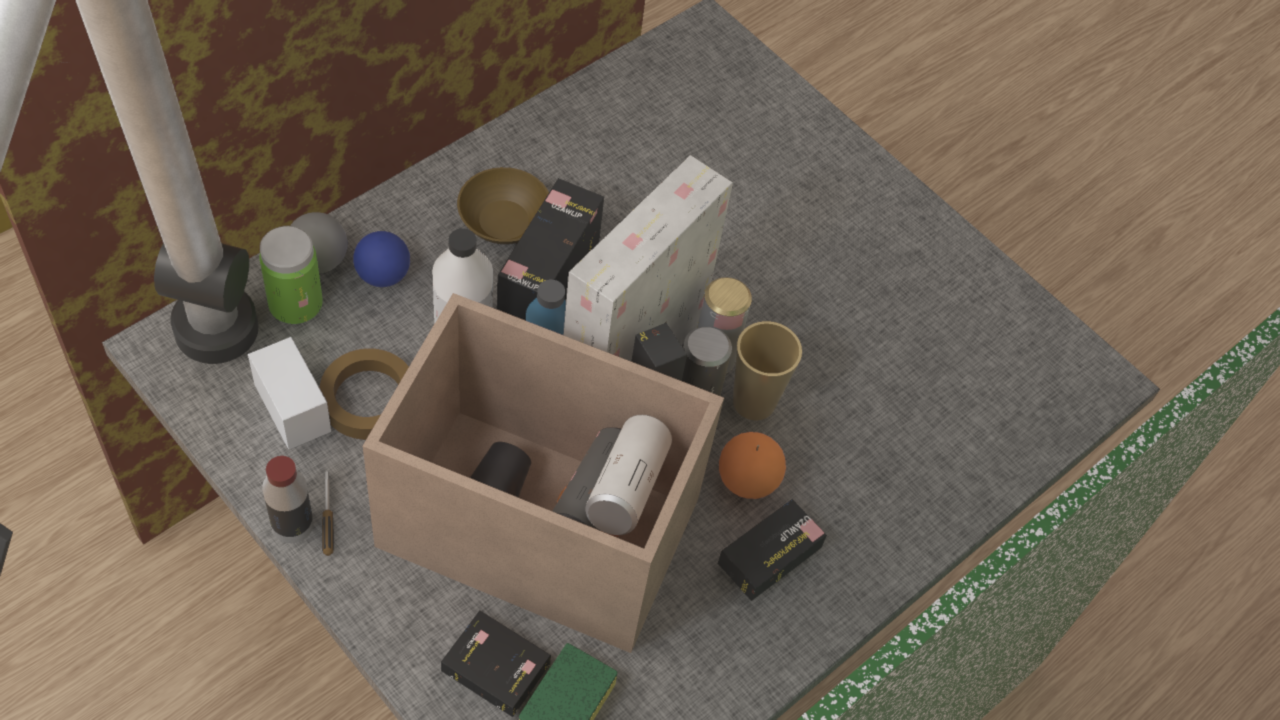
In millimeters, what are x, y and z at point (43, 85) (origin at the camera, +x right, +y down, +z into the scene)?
(-629, -290, 1659)

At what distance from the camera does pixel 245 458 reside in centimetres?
174.2

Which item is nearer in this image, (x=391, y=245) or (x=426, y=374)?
(x=426, y=374)

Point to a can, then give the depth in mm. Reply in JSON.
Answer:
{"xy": [629, 475], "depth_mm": 1549}

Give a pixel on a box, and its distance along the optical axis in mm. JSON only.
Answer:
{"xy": [290, 393], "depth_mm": 1716}

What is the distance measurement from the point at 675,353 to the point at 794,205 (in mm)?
441

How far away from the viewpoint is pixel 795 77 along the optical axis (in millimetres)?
2128

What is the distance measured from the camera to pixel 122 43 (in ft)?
4.431

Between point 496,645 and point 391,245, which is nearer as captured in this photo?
point 496,645

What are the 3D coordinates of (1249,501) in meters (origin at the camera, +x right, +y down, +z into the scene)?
(1.041, 0.242, 2.684)

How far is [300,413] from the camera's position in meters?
1.705

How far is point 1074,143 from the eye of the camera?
3096 millimetres

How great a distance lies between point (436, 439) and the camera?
1737 millimetres

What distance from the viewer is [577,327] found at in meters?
1.654

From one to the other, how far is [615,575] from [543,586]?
4.57 inches

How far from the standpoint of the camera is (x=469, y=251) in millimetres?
1689

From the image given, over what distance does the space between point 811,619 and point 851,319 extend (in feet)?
1.323

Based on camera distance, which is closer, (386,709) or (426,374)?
(426,374)

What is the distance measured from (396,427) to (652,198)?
1.176ft
